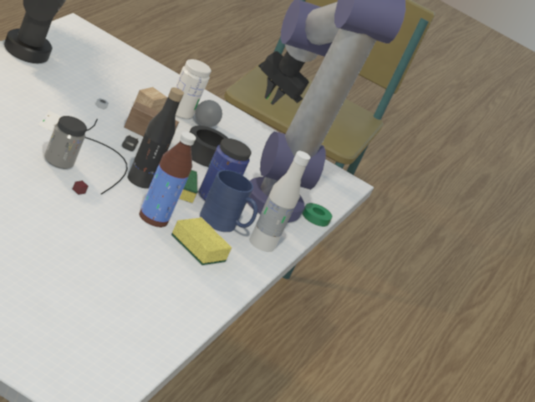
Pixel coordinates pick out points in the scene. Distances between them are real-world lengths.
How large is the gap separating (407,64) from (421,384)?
3.294 ft

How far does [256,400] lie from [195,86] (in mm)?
950

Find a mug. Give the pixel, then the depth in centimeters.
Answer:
(228, 202), 324.5 centimeters

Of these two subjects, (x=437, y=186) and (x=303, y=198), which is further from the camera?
(x=437, y=186)

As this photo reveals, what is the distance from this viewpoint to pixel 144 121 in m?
3.498

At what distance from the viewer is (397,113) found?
6253mm

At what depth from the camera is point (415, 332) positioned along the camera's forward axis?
4.768 m

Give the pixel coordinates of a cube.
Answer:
(80, 187)

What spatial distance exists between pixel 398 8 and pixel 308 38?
319mm

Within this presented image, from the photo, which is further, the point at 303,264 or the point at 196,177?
the point at 303,264

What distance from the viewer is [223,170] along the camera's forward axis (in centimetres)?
328.8

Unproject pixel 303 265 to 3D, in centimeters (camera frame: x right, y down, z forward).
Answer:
(11.5, 20.3, 485.6)

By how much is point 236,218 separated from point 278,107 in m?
1.401

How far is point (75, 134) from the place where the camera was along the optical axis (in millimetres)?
3197

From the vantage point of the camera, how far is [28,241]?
2948 mm

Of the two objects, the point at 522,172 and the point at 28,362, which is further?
the point at 522,172

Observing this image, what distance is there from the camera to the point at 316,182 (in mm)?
3400

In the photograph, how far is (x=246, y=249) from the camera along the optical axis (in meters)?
3.256

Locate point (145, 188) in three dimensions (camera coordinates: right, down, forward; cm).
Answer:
(-26.3, -2.8, 330.9)
